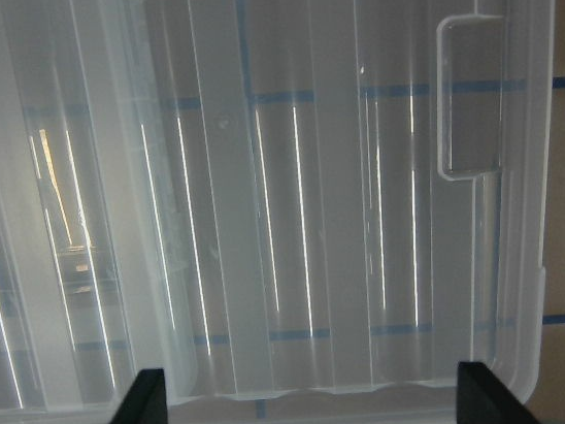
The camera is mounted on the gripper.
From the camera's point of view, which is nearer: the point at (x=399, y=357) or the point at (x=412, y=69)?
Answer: That's the point at (x=412, y=69).
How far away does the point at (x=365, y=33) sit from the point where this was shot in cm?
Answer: It's about 42.0 centimetres away.
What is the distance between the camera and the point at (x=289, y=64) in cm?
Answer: Roughly 42.5 centimetres.
